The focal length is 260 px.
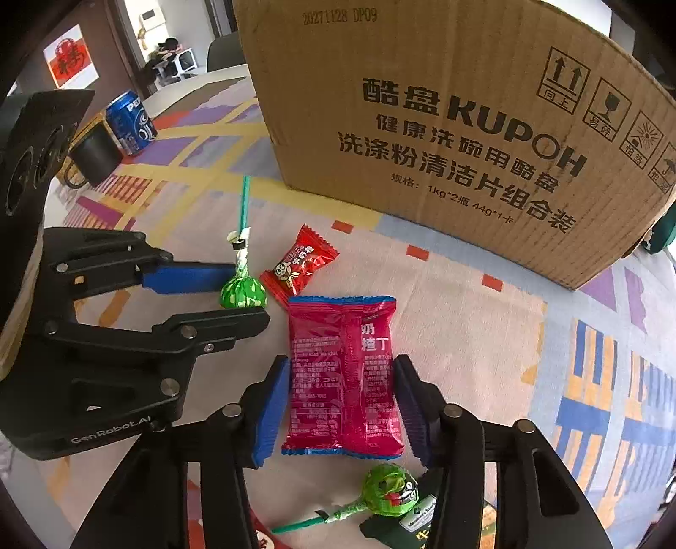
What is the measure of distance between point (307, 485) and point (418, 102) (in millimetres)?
184

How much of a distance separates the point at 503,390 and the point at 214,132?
38.6 cm

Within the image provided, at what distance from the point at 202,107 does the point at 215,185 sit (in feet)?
0.948

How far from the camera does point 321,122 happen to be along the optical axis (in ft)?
0.386

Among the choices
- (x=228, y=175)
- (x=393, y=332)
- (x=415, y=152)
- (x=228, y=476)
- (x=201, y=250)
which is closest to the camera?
(x=228, y=476)

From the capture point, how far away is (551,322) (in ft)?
0.416

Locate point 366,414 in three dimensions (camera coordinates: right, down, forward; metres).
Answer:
(0.010, 0.054, 0.104)

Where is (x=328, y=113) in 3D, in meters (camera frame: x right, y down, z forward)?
(-0.007, -0.091, 0.111)

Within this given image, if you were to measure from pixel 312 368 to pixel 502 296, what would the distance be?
11.8cm

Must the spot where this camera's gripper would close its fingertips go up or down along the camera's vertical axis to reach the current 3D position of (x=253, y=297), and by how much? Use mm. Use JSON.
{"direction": "up", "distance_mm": 33}

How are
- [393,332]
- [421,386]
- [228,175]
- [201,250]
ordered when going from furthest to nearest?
[228,175]
[201,250]
[393,332]
[421,386]

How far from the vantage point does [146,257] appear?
10.7 cm

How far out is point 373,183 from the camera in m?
0.146

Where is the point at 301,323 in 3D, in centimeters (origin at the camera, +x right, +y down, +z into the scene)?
(-2.0, 1.6, 12.6)

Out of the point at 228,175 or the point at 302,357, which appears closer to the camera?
the point at 302,357

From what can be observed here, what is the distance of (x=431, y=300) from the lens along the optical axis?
0.460 ft

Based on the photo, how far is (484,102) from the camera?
7.1 cm

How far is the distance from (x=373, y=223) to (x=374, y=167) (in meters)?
0.040

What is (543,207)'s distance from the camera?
97 mm

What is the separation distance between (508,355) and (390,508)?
3.99 inches

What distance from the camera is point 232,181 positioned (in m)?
0.203

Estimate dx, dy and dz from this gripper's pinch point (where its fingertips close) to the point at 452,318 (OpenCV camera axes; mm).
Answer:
(60, -21, 6)

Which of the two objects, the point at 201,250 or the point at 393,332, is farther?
the point at 201,250

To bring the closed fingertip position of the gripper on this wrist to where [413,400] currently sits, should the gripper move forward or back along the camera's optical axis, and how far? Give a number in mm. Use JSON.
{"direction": "back", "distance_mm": 48}

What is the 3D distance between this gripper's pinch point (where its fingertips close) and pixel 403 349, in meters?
0.032

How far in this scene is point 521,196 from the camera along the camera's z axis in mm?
100

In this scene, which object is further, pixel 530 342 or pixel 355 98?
pixel 530 342
